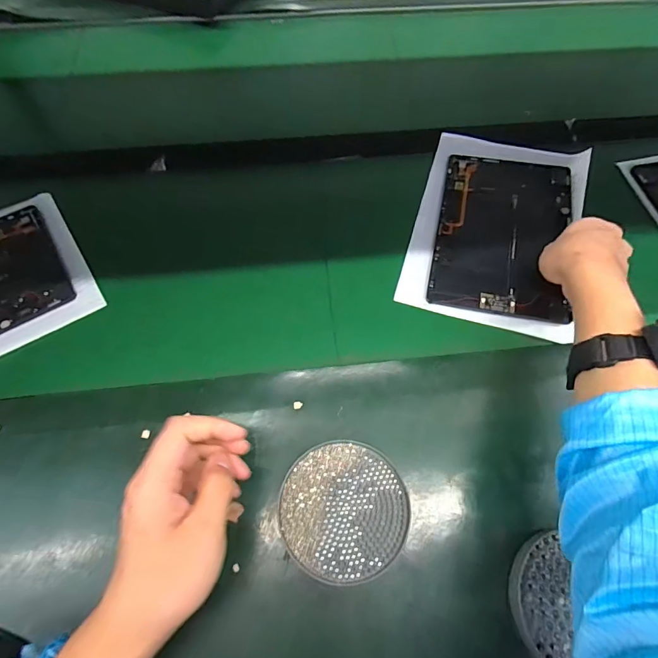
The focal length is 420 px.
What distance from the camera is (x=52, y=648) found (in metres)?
0.263

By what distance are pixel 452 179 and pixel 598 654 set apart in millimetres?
501

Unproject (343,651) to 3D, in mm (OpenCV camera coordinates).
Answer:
(12, 263, 345)

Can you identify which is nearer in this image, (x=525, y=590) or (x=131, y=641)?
(x=131, y=641)

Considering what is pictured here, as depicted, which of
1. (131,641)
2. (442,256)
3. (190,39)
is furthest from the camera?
(190,39)

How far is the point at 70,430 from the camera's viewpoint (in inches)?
15.85

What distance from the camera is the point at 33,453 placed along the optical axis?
401 millimetres

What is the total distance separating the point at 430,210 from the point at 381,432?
29.1 centimetres

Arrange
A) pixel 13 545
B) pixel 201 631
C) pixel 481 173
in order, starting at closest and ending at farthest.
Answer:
1. pixel 201 631
2. pixel 13 545
3. pixel 481 173

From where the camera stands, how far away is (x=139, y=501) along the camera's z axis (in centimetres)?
26.3

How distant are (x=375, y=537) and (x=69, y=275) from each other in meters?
0.425

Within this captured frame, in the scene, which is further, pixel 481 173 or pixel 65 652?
pixel 481 173

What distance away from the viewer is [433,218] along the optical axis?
0.531m

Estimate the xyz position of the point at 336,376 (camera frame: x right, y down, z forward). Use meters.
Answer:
(0.007, 0.048, 0.430)

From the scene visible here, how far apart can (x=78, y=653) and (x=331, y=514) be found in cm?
19.6

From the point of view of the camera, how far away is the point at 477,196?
54.8 centimetres

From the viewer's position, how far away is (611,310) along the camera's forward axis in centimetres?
33.1

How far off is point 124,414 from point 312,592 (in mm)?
234

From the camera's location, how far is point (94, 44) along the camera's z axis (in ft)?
2.224

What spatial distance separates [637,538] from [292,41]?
2.791 ft

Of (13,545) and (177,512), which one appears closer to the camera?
(177,512)

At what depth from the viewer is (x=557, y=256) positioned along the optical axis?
402mm

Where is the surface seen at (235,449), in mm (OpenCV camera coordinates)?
(-70, 91, 319)
